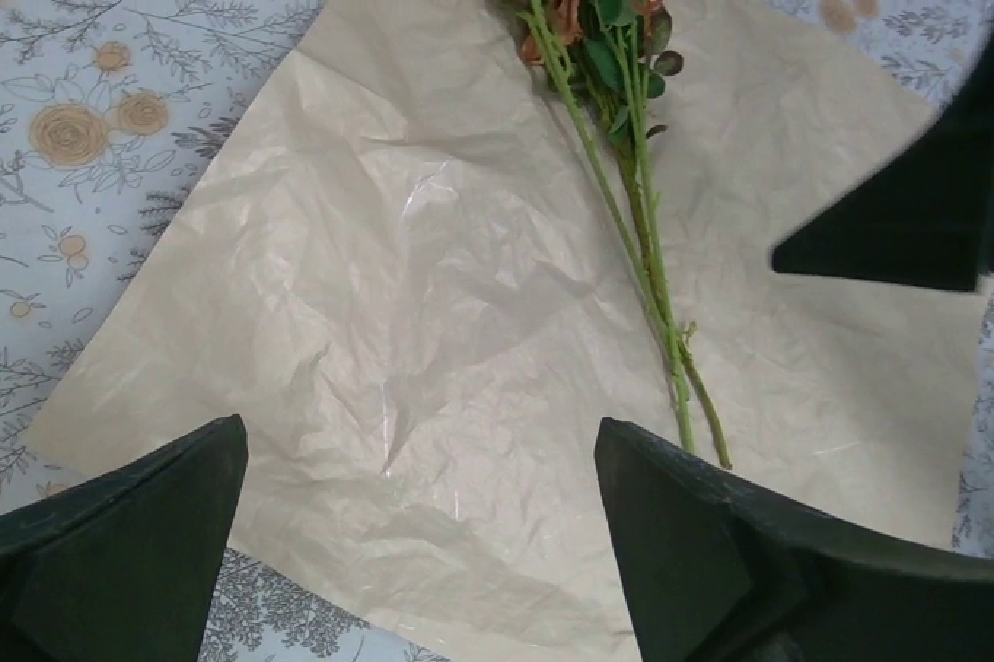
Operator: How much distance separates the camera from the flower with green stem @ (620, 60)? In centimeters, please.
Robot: 42.1 centimeters.
